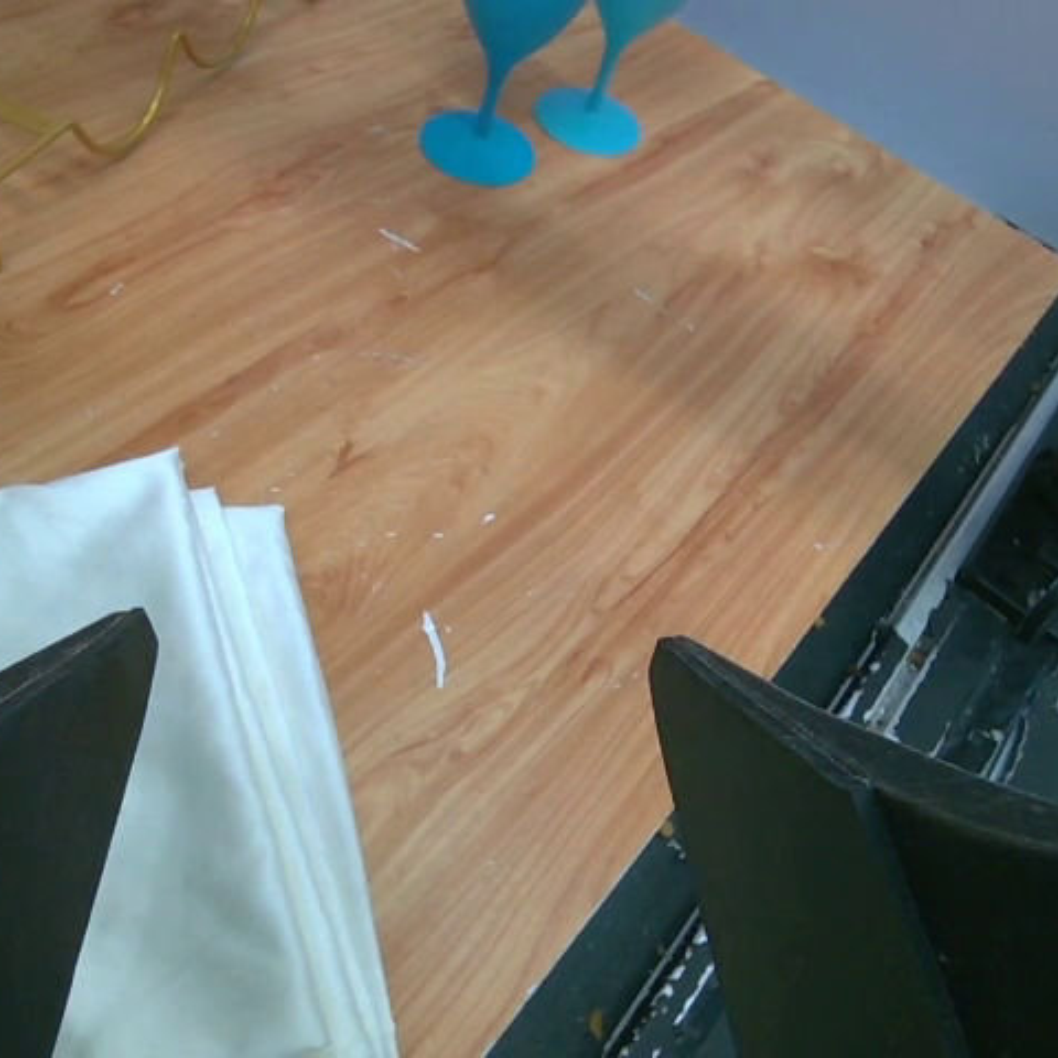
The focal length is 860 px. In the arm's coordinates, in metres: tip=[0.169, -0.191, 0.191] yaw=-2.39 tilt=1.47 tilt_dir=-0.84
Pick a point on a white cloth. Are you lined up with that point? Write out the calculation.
White cloth: pixel (230, 935)
Going straight down, the gripper lands at: (328, 868)
Error right in the picture ≈ -0.030 m
Error up in the picture ≈ -0.024 m
Picture right, in the arm's axes = (cos(yaw), sin(yaw)) = (cos(-2.39), sin(-2.39)) = (-0.731, -0.683)
Picture up, in the arm's axes = (-sin(yaw), cos(yaw)) = (0.683, -0.731)
Move = error right · picture right + error up · picture up = -0.030 · (-0.731, -0.683) + (-0.024) · (0.683, -0.731) = (0.006, 0.038) m
Goal = tip + move = (0.169, -0.191) + (0.006, 0.038) = (0.175, -0.153) m
Distance to move = √(0.006² + 0.038²) = 0.038 m
Lined up (within 0.02 m)? 0.038 ≥ 0.02, so no
